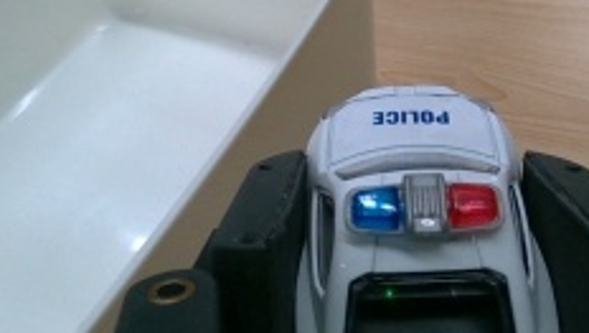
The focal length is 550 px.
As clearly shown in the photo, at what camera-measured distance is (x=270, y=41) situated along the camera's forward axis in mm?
296

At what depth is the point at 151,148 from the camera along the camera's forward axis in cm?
27.7

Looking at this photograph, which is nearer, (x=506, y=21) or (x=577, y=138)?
(x=577, y=138)

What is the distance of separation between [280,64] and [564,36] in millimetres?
178

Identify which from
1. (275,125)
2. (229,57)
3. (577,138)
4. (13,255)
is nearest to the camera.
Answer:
(275,125)

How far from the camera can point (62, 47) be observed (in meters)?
0.324

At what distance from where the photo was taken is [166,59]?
0.312 metres

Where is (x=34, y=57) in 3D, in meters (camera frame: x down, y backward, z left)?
(-0.058, -0.313, 0.137)

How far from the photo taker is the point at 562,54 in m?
0.254

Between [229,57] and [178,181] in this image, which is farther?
[229,57]

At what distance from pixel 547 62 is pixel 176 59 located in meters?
0.193

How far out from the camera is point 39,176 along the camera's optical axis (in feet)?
0.925

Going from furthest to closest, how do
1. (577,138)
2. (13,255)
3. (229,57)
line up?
(229,57)
(13,255)
(577,138)

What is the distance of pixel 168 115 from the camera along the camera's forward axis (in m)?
0.287

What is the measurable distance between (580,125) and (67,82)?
264 mm

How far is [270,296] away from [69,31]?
298mm

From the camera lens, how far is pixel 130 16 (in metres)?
0.333

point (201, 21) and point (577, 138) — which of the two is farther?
point (201, 21)

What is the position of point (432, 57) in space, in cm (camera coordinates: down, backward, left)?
(-5.5, -27.3, -7.0)

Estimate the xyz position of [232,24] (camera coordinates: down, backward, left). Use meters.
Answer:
(-0.076, -0.302, 0.032)

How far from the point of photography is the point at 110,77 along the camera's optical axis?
0.313 metres

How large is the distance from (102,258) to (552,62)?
0.224m
